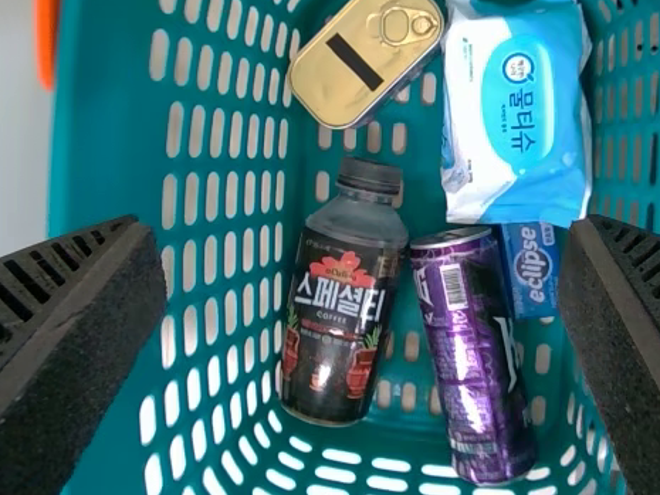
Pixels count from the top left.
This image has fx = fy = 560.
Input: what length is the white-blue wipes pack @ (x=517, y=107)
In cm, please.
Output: Approximately 13.5cm.
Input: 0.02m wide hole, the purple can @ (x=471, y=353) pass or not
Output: No.
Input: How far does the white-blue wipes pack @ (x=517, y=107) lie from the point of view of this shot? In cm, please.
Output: Approximately 33.0cm.
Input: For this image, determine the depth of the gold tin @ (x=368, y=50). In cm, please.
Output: Approximately 33.9cm.
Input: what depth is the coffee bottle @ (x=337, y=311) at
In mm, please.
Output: Approximately 329mm.
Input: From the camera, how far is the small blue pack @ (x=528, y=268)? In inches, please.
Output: Approximately 14.1in.
